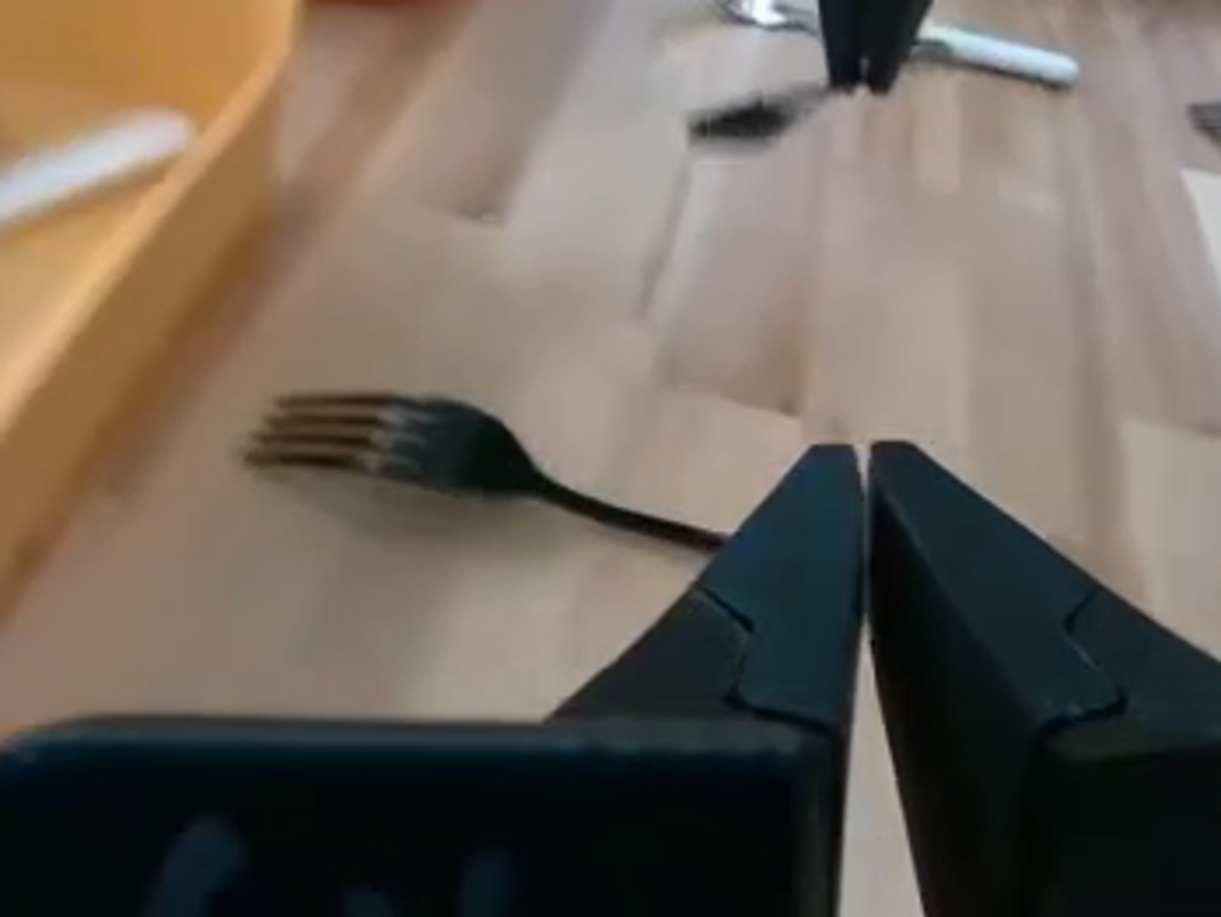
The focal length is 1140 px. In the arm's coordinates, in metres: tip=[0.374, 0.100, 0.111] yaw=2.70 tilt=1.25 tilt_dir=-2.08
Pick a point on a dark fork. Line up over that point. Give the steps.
Dark fork: at (425, 442)
Spot straight below the gripper: below the image
Offset right in the image ≈ -0.067 m
Offset up in the image ≈ 0.108 m
Image right, in the arm's axes = (cos(yaw), sin(yaw)) = (cos(2.70), sin(2.70)) = (-0.904, 0.427)
Image up, in the arm's axes = (-sin(yaw), cos(yaw)) = (-0.427, -0.904)
Move = offset right × image right + offset up × image up = -0.067 × (-0.904, 0.427) + 0.108 × (-0.427, -0.904) = (0.014, -0.126) m
Goal = tip + move = (0.374, 0.100) + (0.014, -0.126) = (0.388, -0.026) m
Length of the move = √(0.014² + (-0.126)²) = 0.127 m
Lined up to begin with (within 0.02 m)? 0.127 ≥ 0.02, so no
